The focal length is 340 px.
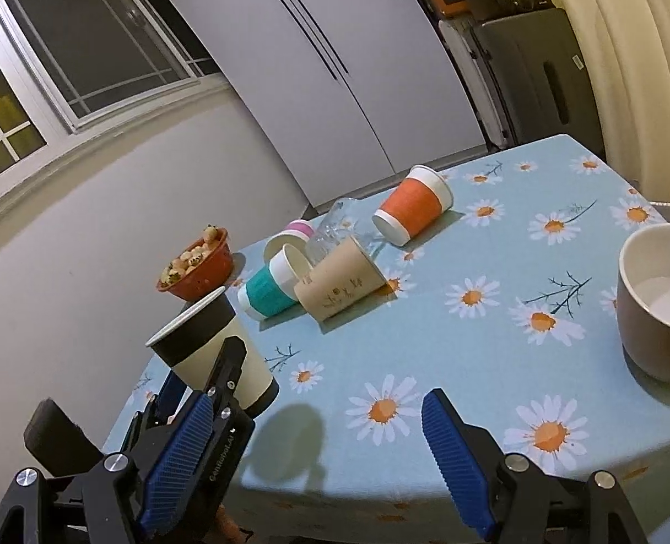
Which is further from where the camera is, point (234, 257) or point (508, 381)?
point (234, 257)

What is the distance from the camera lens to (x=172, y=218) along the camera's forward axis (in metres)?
1.028

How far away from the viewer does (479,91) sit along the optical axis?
4.016 ft

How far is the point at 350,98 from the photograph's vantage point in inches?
58.18

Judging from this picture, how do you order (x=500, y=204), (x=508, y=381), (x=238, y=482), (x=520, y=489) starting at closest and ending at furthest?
(x=520, y=489), (x=508, y=381), (x=238, y=482), (x=500, y=204)

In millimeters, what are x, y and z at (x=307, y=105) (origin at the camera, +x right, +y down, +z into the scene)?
(-123, -828, 1534)

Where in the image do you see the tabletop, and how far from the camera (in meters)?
(528, 285), 0.272 meters

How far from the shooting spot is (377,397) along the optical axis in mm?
264

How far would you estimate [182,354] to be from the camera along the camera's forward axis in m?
0.201

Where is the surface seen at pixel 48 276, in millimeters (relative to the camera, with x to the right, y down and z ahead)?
(-686, -12, 599)

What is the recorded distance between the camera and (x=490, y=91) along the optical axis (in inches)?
43.00

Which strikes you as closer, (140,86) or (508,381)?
(508,381)

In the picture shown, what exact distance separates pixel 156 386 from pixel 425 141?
1.547 m

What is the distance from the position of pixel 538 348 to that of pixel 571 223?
0.553 feet

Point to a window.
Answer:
(15,70)

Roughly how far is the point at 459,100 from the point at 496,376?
1535 mm

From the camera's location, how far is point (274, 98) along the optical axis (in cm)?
152.4

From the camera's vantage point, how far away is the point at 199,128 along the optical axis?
126.1 centimetres

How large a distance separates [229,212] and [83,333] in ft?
2.577
